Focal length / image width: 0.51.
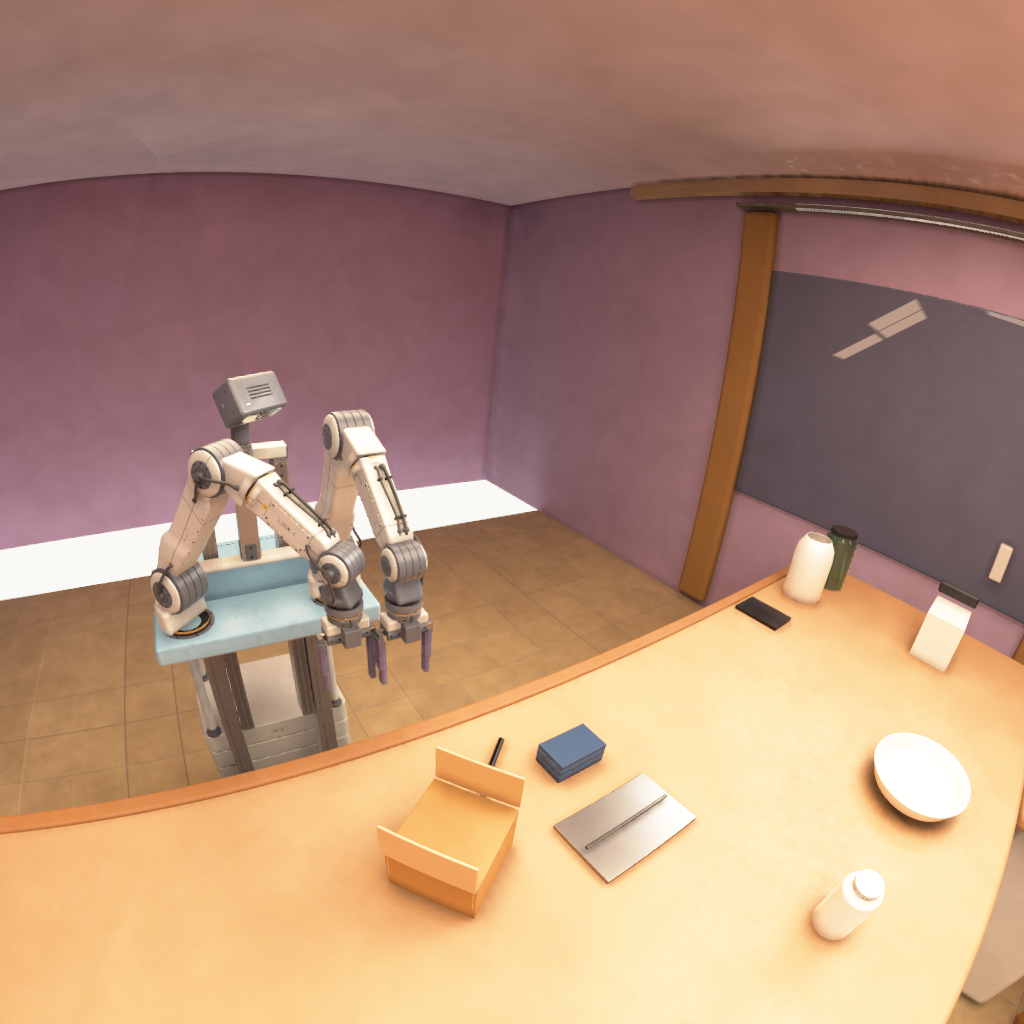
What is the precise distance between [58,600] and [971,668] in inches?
208.76

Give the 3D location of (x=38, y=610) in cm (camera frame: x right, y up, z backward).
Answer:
(-332.1, -69.1, -256.5)

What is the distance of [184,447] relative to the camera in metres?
3.98

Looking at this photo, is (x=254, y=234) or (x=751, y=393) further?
(x=254, y=234)

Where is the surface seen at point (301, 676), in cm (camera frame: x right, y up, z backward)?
(-61.7, -48.2, -140.0)

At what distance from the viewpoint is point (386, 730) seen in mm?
2340

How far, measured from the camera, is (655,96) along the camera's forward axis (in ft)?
6.14

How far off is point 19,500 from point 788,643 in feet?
18.16

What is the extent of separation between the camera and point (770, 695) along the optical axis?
142.8 centimetres

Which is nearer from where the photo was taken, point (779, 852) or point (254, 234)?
point (779, 852)

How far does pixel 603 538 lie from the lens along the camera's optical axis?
455.2cm

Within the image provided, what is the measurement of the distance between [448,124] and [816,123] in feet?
6.85

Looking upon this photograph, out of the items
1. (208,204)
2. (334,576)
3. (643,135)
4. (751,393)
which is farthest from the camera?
(208,204)

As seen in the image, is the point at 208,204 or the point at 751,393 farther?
the point at 208,204

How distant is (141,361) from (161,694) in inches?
111.89

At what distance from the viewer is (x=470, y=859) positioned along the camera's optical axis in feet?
2.52

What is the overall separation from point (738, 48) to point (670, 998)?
106.55 inches

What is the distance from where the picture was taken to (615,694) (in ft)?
4.66

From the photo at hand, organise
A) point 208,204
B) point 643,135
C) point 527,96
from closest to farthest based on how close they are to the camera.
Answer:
point 527,96
point 643,135
point 208,204

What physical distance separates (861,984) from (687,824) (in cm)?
55.9

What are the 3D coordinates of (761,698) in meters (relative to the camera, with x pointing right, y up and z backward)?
(0.767, -0.573, -1.415)

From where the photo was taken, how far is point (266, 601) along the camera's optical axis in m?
1.13

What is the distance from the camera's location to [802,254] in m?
2.63
